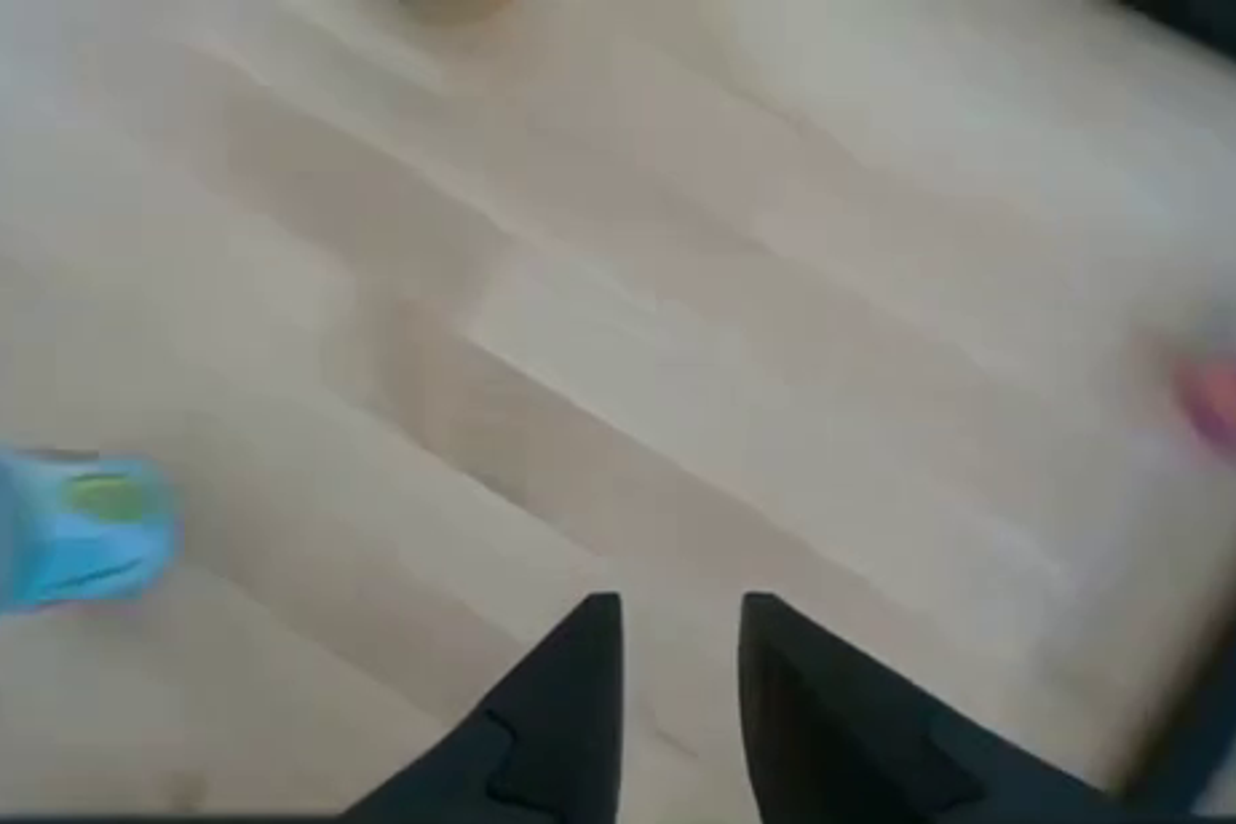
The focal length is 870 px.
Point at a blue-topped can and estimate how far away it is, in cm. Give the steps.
Pixel: (12, 531)
Opposite edges: (16, 450), (16, 611)
Apparent size = 611 - 450 = 161 px
Real size ~ 5.5 cm
Distance from the camera = focal length * real size / apparent size = 870 * 5.5 / 161 = 29.7 cm
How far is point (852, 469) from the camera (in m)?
0.343
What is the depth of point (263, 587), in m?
0.365
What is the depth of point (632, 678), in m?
0.349
